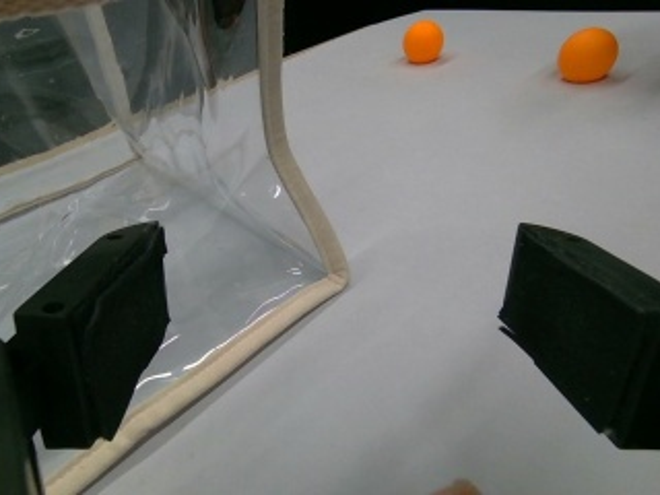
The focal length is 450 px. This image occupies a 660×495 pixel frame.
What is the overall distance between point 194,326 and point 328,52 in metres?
0.45

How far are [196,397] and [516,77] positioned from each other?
1.264 feet

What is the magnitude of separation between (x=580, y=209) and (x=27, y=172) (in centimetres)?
42.4

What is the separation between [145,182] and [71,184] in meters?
0.06

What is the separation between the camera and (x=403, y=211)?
259mm

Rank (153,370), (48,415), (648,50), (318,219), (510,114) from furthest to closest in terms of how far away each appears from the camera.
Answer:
(648,50) > (510,114) > (318,219) > (153,370) > (48,415)

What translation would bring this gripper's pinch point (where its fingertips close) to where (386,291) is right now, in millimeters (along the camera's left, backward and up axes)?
(-23, -95, -13)

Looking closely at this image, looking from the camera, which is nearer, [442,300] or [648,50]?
[442,300]

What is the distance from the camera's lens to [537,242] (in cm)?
9.0

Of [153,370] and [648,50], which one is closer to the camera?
[153,370]

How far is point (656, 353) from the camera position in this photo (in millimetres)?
68

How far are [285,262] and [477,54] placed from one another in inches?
14.28

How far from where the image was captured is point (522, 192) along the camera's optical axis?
26.0 cm

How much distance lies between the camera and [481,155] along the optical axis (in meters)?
0.30

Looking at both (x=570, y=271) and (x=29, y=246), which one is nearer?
(x=570, y=271)

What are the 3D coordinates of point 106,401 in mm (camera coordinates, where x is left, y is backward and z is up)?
(38, -73, -26)

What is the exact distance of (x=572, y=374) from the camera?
3.28 inches

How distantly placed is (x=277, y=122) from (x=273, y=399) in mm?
113

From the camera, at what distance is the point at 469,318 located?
190mm

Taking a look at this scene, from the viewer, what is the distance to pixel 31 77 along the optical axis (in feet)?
1.17

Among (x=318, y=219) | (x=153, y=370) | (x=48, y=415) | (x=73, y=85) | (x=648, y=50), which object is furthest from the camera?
(x=648, y=50)

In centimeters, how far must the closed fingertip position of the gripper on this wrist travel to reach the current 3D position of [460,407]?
7.8

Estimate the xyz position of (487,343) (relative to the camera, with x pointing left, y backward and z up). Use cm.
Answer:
(-6.1, -17.9, -3.8)

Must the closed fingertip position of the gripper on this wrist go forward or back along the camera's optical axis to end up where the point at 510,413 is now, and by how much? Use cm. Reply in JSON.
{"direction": "forward", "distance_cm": 4.1}

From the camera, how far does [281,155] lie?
198 mm

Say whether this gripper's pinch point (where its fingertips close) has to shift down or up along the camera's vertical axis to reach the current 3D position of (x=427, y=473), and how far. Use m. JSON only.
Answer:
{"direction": "down", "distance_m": 0.063}

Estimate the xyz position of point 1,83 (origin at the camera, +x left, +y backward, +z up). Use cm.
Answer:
(26.9, -34.9, 13.4)
